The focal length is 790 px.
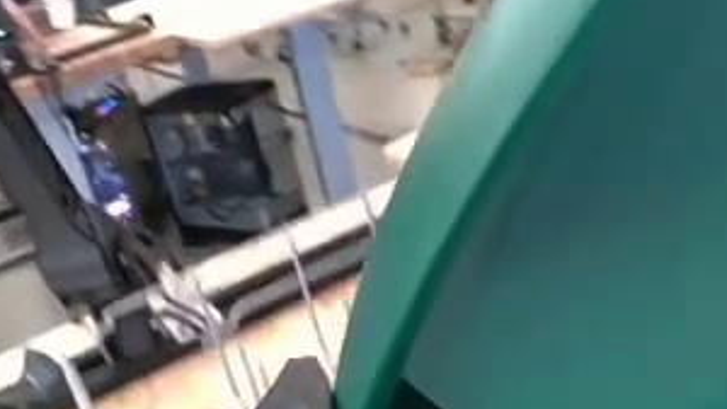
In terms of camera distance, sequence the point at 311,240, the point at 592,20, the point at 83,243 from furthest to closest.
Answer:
the point at 311,240 > the point at 83,243 > the point at 592,20

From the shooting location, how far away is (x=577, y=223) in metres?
0.124

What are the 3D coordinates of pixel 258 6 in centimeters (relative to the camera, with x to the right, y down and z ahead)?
(-32.7, -60.1, 241.4)

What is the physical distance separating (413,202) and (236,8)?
2.483 m

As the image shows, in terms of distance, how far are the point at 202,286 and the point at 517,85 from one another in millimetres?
805

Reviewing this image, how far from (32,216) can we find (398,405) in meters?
0.606

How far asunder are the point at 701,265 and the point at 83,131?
2.725 m

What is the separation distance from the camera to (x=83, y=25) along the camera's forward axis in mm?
2476

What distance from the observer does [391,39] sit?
4.954m

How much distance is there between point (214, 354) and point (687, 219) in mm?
639

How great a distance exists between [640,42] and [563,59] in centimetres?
4.3

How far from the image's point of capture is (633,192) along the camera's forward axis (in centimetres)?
12.6

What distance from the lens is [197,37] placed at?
213.3 cm

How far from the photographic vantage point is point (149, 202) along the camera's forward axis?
2821 millimetres

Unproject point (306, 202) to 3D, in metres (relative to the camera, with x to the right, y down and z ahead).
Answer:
(-0.208, -0.007, 2.785)

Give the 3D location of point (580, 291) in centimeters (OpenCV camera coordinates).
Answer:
(3.5, 1.5, 13.4)

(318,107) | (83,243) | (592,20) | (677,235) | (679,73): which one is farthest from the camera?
(318,107)

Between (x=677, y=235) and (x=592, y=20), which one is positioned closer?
(x=592, y=20)

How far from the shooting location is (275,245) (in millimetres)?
914

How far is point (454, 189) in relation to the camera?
74 mm

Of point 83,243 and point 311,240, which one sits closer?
point 83,243

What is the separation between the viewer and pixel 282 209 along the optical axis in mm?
2735
